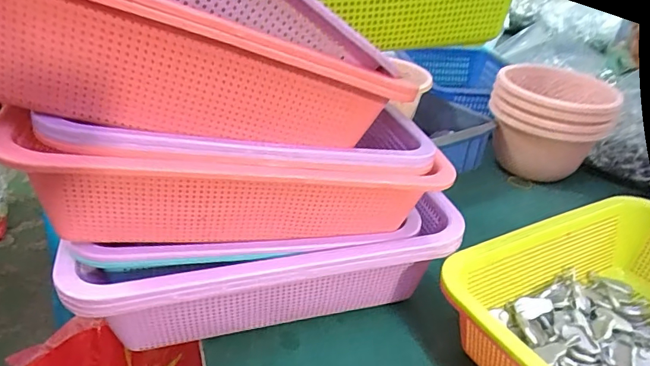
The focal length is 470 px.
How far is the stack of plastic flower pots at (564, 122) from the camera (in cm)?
65.8
